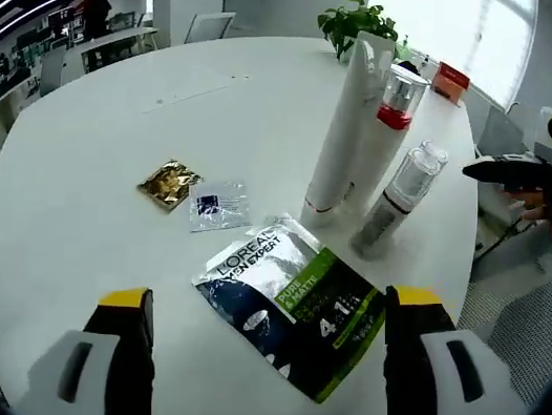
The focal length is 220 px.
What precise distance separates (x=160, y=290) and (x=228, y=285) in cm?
6.3

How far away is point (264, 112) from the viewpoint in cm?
37.4

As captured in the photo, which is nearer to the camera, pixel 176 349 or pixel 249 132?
pixel 176 349

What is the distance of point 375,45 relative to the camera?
9.5 cm

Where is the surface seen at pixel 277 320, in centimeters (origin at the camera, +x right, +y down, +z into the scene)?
(0.2, 9.4, 16.7)

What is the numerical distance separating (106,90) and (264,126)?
0.472 meters

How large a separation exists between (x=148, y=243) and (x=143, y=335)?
15.1cm

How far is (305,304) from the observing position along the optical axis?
178 millimetres

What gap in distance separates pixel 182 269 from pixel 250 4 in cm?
355.9

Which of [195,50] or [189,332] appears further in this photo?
[195,50]

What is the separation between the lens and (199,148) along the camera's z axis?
29.1cm

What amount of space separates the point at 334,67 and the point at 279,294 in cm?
79.7

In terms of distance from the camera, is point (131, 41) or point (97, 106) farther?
point (131, 41)

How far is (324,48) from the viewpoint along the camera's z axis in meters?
0.947

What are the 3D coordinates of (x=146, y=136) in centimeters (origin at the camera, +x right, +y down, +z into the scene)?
(-20.7, -11.0, 29.6)

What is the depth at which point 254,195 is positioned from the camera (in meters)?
0.252

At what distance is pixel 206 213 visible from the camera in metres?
0.228

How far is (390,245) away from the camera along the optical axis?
9.14 inches

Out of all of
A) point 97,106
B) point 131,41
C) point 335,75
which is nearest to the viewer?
point 97,106

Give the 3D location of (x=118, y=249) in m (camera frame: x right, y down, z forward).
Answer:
(-0.161, 0.047, 0.183)

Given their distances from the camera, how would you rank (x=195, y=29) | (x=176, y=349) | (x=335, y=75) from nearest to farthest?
(x=176, y=349), (x=335, y=75), (x=195, y=29)

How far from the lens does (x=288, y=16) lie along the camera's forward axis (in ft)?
6.705

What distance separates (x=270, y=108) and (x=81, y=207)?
35.5 centimetres
